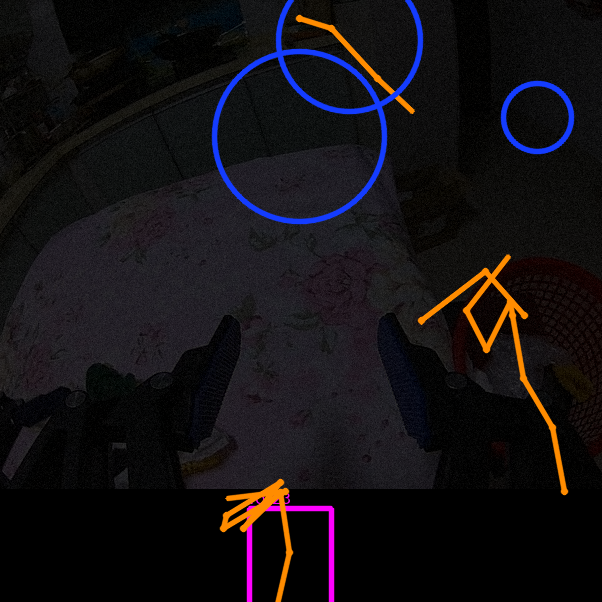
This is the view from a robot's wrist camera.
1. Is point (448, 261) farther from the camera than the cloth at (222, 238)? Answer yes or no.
yes
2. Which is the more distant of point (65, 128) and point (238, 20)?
point (238, 20)
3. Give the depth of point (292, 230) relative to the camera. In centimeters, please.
34.2 cm
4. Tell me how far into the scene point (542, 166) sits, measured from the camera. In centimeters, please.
132.4 cm
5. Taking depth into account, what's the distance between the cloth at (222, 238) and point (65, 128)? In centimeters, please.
134.7 cm
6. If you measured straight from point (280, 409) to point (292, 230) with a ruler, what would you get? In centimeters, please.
19.4 cm
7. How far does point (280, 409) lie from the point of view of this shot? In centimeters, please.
20.5 cm
